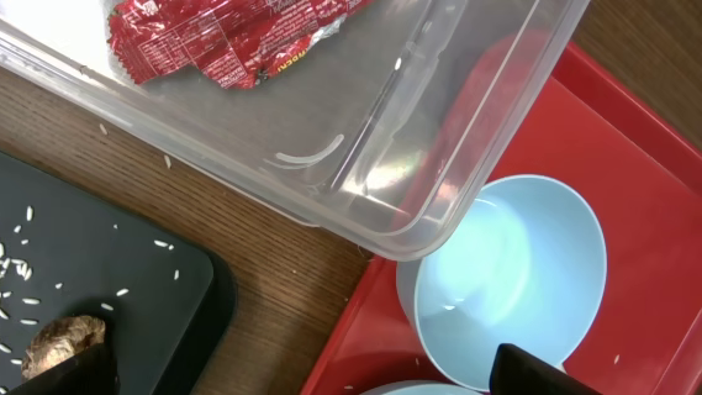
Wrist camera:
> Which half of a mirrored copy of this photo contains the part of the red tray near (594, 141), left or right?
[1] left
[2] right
[1]
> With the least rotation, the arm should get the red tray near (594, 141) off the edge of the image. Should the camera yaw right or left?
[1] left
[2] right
[1]
